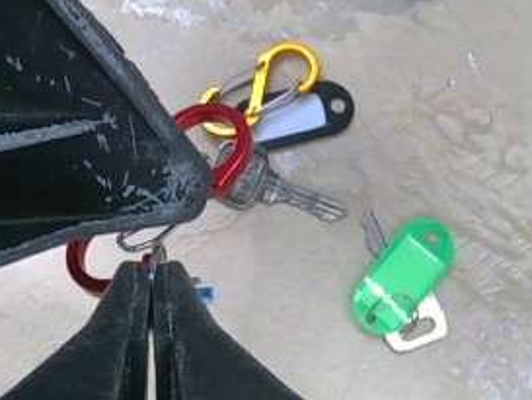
Would the green-tagged key at pixel (414, 262) have to move rightward in the picture to reach its centre? -> No.
Someone sees this photo directly on a screen. Which half, left or right, should they look at to find the green-tagged key at pixel (414, 262)? -> Right.
